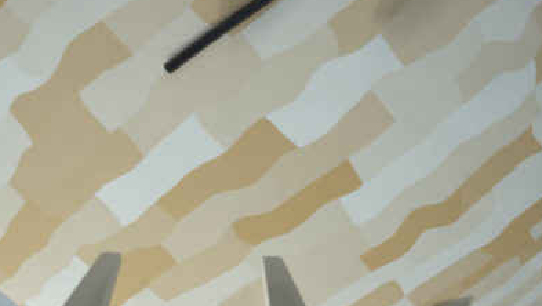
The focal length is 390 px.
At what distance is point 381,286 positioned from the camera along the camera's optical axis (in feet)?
0.72

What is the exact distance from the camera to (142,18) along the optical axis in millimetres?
141

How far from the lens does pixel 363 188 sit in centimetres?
18.6

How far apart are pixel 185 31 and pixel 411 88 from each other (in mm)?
101

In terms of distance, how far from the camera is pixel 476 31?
160 mm

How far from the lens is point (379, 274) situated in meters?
0.21

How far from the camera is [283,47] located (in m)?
0.15

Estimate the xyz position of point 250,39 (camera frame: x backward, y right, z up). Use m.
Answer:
(-0.150, -0.008, 0.045)

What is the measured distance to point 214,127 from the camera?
164 millimetres

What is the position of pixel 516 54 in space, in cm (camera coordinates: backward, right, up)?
(-16.7, 12.5, 5.0)

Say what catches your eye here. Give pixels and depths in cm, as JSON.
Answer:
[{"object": "hex key", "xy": [243, 11], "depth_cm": 14.1}]

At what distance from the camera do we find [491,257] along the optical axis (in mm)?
224
